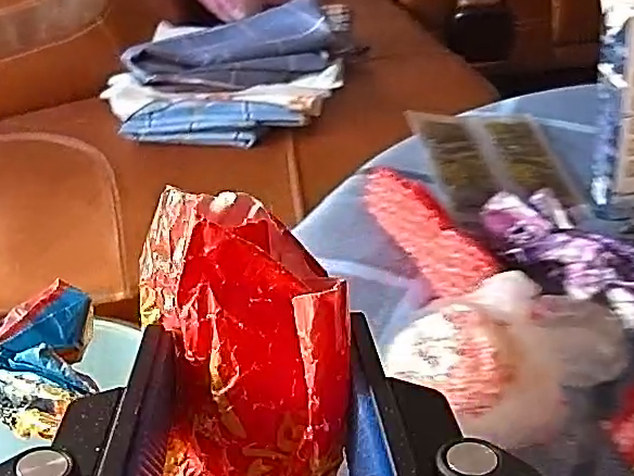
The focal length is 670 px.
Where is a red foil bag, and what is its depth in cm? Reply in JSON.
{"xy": [252, 309], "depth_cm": 10.7}
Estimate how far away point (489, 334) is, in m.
0.226
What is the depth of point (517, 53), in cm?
187.1
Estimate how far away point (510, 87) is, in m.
1.902
